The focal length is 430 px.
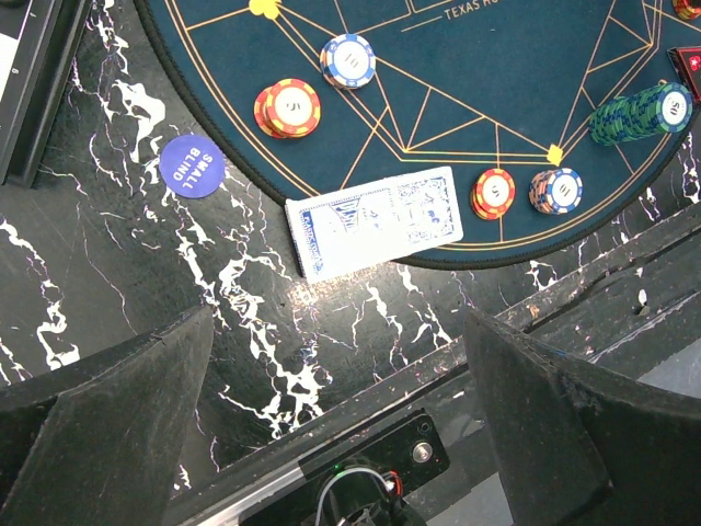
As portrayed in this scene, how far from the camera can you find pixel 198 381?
5.43 inches

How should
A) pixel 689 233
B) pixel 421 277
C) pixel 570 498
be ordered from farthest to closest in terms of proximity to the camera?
1. pixel 689 233
2. pixel 421 277
3. pixel 570 498

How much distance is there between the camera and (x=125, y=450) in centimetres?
9.2

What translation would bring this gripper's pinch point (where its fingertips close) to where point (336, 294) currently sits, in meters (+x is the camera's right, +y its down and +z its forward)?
(-0.003, 0.006, 0.225)

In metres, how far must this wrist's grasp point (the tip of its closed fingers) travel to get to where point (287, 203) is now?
0.20

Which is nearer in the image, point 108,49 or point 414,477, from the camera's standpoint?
point 108,49

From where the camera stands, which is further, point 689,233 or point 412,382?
point 689,233

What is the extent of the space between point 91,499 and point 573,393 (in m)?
0.09

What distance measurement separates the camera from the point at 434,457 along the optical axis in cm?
41.9

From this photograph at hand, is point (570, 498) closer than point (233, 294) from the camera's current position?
Yes

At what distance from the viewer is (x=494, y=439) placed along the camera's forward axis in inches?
4.76

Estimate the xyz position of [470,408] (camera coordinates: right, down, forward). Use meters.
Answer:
(0.128, 0.142, 0.428)

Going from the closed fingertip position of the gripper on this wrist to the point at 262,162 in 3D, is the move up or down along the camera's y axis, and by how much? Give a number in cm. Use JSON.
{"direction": "up", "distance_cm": 10.0}

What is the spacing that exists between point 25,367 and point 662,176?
621mm

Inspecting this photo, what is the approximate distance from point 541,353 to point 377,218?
0.26m

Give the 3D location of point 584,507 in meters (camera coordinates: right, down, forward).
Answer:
(0.044, 0.044, 0.077)

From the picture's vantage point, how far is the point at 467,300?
0.41 meters

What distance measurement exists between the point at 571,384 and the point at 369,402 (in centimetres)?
33.0

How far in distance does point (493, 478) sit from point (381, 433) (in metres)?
0.14

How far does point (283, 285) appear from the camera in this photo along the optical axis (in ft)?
1.18

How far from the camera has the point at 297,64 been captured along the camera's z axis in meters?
0.34

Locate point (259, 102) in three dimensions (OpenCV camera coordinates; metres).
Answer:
(-0.064, -0.126, 0.329)

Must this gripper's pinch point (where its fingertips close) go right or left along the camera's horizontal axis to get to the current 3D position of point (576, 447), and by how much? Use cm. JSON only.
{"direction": "right", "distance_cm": 4.5}

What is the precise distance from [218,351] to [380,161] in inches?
8.20

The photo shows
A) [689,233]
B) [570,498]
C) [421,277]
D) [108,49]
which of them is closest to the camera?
[570,498]

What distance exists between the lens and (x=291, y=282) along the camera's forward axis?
36.2cm

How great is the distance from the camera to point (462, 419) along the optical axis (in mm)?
426
